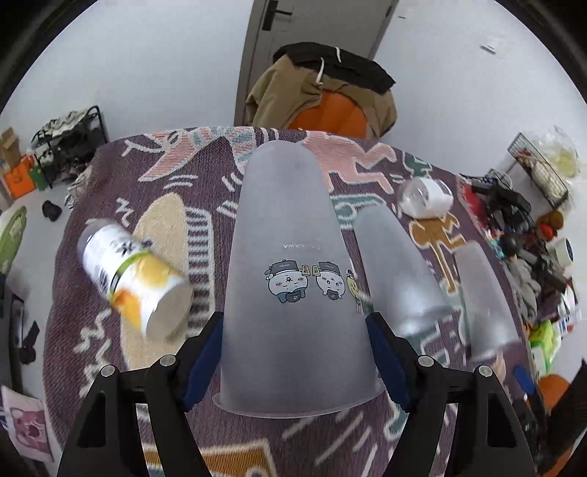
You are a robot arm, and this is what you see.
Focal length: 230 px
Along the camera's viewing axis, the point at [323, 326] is 96mm out.
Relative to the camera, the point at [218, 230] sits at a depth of 253mm.
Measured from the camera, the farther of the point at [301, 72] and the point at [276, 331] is the point at [301, 72].
